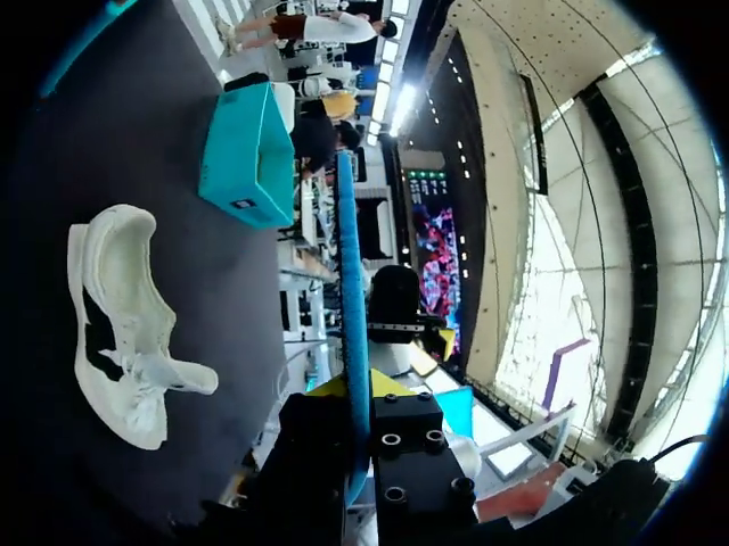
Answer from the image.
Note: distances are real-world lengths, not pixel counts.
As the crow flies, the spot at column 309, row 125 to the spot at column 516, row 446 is four hundred twenty-two centimetres.
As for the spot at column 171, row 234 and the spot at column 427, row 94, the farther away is the spot at column 427, row 94.
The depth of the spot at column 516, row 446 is two hundred ten centimetres.
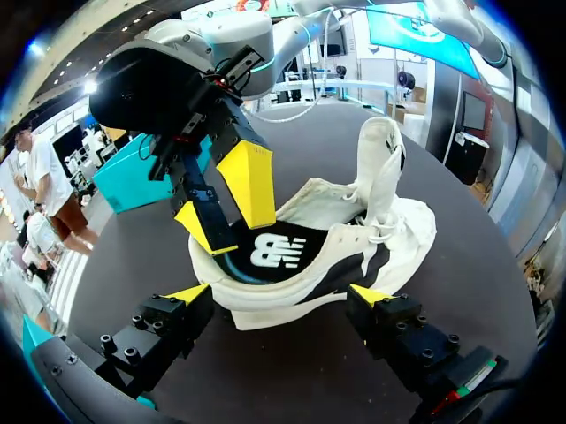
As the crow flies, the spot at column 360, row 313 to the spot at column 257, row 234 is eleven centimetres.
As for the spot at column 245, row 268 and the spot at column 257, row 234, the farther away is the spot at column 257, row 234.
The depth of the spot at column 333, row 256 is thirteen centimetres.
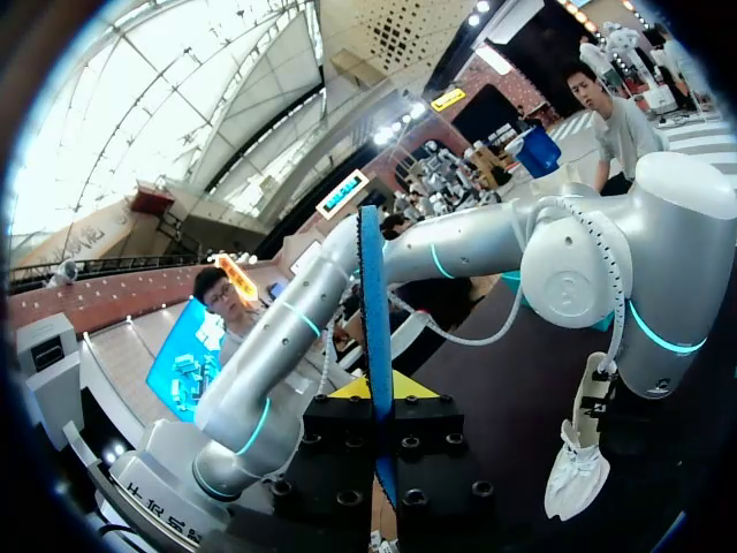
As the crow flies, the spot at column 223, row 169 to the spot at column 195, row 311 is five hundred forty-six centimetres.
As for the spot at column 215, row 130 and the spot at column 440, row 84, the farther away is the spot at column 440, row 84.
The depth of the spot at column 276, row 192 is six hundred sixty-six centimetres.
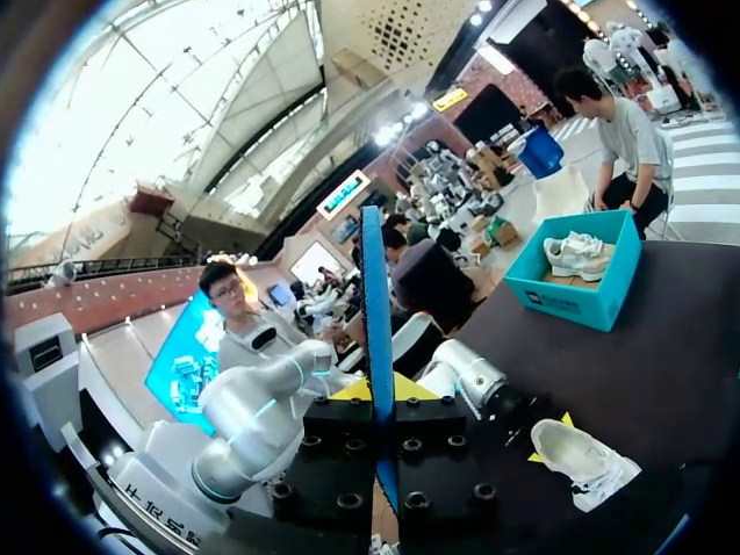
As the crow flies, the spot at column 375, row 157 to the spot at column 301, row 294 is five hundred fifty-eight centimetres.
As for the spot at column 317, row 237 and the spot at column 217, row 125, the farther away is the spot at column 317, row 237.
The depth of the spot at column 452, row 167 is four hundred thirteen centimetres.
